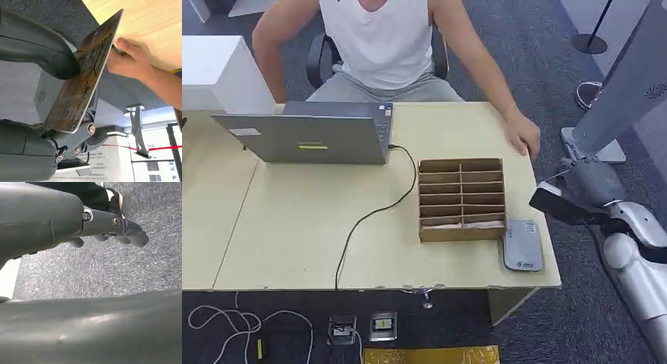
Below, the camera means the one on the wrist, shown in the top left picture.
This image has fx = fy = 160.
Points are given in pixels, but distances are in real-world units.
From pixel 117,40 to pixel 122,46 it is 18 mm.
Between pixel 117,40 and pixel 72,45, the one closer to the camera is pixel 117,40.
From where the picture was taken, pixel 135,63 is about 427 mm away.
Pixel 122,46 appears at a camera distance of 385 mm.
